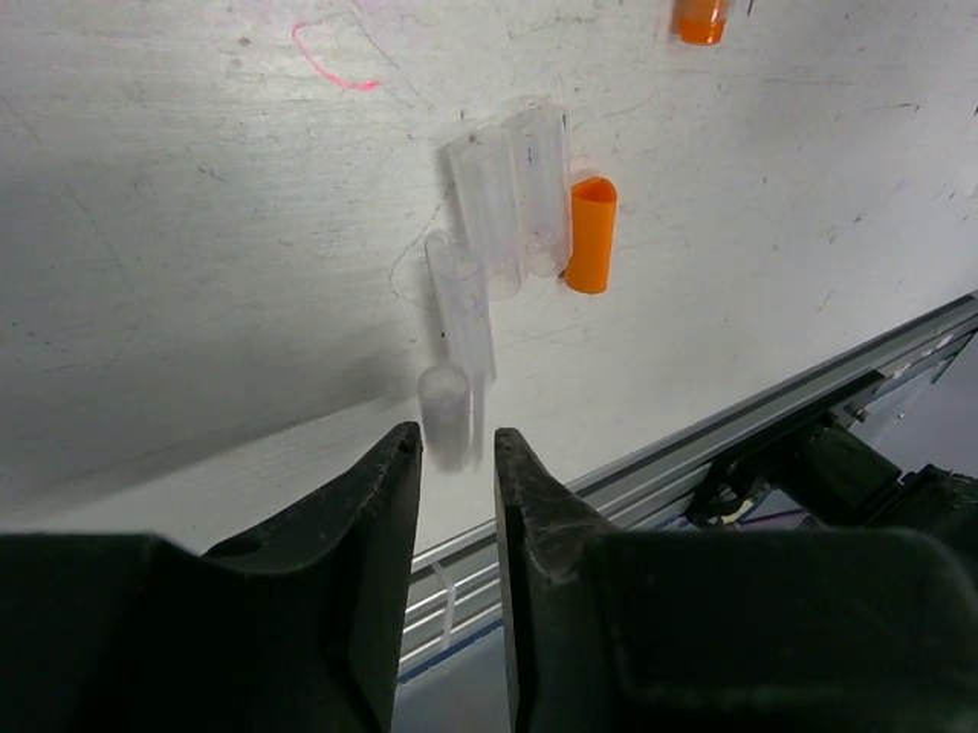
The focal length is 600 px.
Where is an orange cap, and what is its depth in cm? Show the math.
Pixel: (592, 197)
Opposite edges: (586, 292), (596, 178)
Span in pixels = sqrt((596 - 586)^2 + (292 - 178)^2) = 114 px
True span ≈ 3.1 cm
Distance from the camera = focal length * true span / span in pixels = 600 * 3.1 / 114 = 16.3 cm
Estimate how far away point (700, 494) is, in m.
0.396
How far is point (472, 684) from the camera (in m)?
0.373
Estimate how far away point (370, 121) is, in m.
0.113
